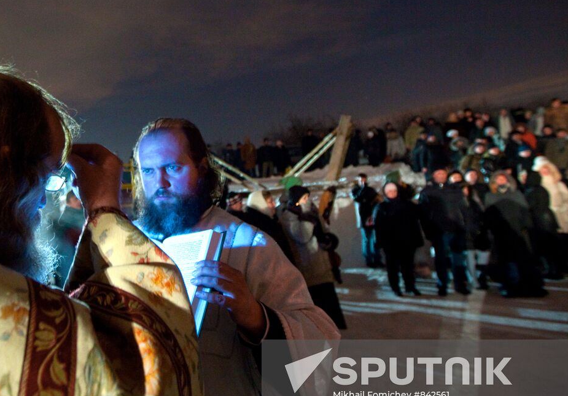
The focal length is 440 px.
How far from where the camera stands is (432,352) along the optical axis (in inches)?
200

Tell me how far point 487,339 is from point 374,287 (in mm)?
3800

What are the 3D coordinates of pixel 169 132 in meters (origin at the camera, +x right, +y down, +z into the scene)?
(-0.56, -0.31, 2.06)

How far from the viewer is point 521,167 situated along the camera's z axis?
1028cm

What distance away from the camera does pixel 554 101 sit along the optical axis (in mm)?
12760

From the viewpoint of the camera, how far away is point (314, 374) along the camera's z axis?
1616mm

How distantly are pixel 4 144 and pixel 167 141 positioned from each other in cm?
116

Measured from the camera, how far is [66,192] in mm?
1265

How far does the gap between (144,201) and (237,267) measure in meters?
0.65

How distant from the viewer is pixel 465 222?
8176mm

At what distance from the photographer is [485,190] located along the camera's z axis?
9.15 meters

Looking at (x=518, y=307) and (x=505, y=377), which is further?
(x=518, y=307)

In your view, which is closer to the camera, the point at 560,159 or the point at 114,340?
the point at 114,340

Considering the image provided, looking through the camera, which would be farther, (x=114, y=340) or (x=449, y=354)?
(x=449, y=354)

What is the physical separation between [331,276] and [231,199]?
1.98 metres

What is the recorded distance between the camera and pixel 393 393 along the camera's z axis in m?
4.22

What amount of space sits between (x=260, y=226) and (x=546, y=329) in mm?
3742

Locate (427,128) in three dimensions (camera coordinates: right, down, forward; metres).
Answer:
(4.24, -2.11, 13.79)

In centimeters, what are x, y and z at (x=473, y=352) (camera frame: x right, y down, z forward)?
(194, 159, 502)

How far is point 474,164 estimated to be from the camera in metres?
11.4

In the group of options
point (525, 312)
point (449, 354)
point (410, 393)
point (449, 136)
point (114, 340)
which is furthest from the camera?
point (449, 136)

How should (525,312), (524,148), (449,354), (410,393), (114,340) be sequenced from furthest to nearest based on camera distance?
(524,148) > (525,312) > (449,354) > (410,393) > (114,340)

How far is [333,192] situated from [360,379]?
747 cm
